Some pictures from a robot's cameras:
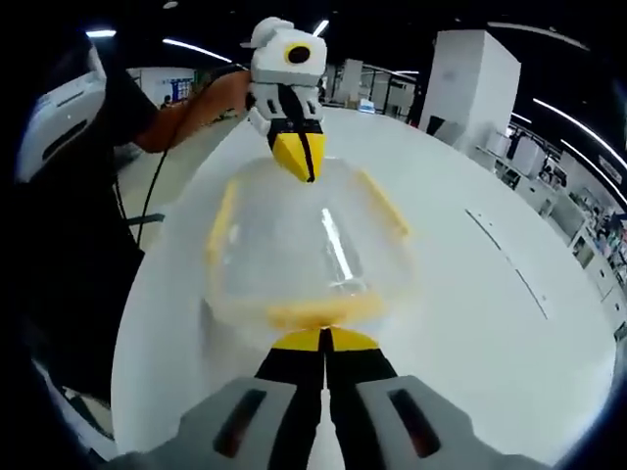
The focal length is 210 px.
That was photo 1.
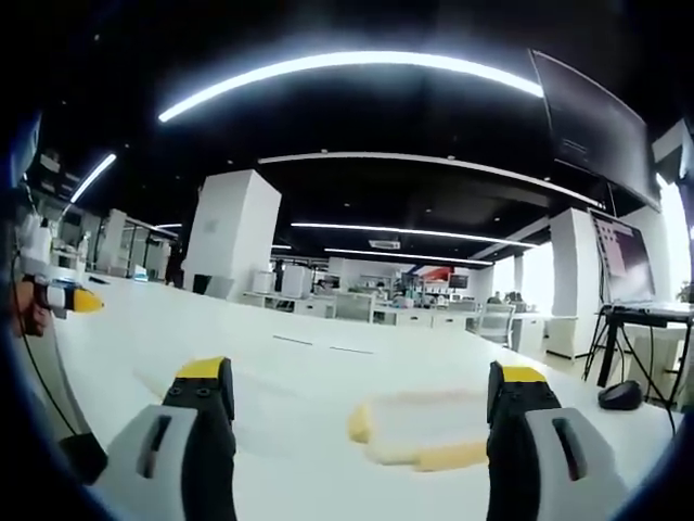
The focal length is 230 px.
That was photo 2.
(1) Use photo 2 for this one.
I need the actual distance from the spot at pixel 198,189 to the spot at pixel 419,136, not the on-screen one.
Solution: Around 3.746 m.
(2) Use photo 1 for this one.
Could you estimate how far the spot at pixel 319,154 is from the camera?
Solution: Around 0.181 m.
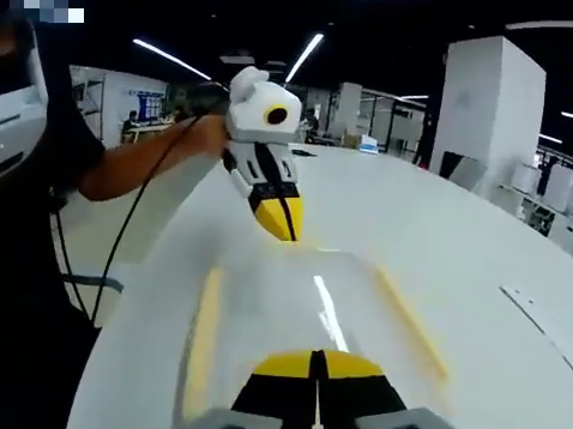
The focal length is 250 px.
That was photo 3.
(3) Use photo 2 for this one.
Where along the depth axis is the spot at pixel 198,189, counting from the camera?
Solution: Around 3.267 m.
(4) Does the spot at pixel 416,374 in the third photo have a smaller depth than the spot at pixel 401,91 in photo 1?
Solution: Yes.
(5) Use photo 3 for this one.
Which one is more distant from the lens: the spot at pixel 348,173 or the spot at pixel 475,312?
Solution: The spot at pixel 348,173.
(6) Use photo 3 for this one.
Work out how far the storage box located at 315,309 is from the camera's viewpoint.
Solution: Around 0.268 m.
